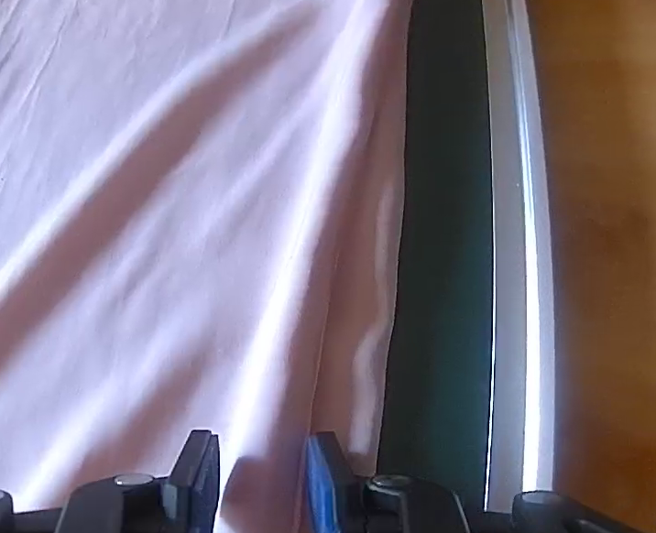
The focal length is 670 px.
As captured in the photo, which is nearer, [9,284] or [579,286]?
[9,284]

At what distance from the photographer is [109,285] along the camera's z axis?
181mm

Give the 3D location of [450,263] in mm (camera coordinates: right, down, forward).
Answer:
(36, -1, 200)

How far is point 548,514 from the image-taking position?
8.5 cm

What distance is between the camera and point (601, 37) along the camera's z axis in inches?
10.34

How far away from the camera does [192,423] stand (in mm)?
158

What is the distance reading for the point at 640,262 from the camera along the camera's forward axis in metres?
0.209

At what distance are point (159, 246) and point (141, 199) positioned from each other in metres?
0.018

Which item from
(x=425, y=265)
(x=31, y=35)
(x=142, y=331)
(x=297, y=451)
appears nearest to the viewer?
(x=297, y=451)

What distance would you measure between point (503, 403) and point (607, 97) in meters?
0.137

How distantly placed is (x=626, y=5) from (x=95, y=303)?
254 millimetres

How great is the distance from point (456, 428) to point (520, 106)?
11.5cm

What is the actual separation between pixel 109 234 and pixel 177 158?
3.1 cm

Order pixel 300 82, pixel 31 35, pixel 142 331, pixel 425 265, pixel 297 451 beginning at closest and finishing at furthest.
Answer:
pixel 297 451 < pixel 142 331 < pixel 425 265 < pixel 300 82 < pixel 31 35

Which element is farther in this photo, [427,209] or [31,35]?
[31,35]

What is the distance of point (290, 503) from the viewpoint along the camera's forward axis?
0.141 m

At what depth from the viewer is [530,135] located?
220mm

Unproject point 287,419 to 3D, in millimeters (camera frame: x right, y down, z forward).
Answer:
(-9, 34, 150)

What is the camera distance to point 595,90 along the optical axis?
0.812ft

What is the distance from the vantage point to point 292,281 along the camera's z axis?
177 mm

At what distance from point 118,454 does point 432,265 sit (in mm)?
103

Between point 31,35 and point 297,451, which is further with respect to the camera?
point 31,35

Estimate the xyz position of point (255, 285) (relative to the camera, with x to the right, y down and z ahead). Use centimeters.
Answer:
(-1.9, 0.5, 17.9)
